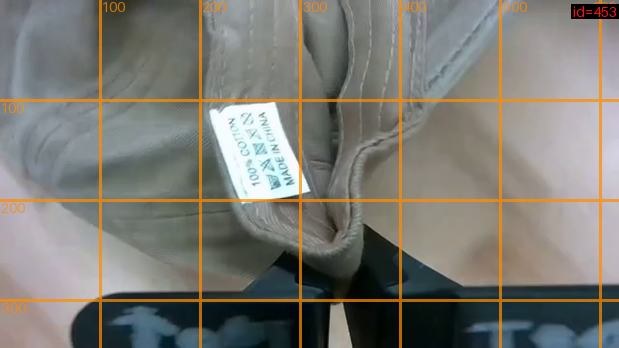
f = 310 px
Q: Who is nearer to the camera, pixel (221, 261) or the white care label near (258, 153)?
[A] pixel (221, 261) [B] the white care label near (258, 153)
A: [B] the white care label near (258, 153)
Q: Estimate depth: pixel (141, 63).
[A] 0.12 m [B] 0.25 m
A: [A] 0.12 m
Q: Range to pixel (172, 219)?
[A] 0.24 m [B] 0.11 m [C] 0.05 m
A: [B] 0.11 m
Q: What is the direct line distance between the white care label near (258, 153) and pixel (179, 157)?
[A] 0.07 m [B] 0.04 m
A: [B] 0.04 m
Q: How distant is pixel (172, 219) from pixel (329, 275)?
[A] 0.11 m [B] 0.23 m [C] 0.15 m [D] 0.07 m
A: [D] 0.07 m
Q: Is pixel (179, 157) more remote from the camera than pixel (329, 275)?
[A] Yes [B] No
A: [A] Yes
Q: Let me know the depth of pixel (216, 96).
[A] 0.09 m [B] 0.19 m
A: [A] 0.09 m
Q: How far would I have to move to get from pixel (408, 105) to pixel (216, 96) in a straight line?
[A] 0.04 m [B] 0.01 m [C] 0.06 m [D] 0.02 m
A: [C] 0.06 m
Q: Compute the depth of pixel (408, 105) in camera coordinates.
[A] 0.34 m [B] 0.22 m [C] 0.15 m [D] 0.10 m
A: [D] 0.10 m
